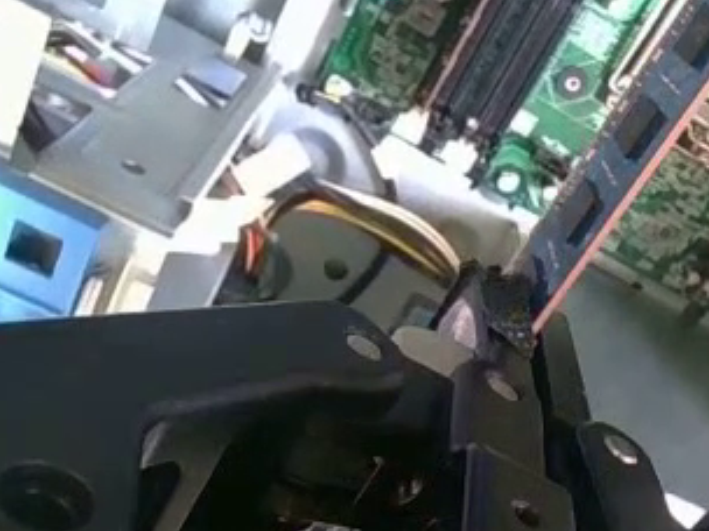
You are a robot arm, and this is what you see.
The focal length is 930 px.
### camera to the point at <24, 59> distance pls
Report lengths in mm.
205 millimetres

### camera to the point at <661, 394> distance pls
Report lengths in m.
0.297 metres

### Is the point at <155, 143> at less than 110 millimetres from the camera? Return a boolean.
false

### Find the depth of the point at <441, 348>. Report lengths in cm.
13.0 centimetres

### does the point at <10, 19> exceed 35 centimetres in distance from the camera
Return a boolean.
false

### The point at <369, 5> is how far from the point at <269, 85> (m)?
0.046 metres

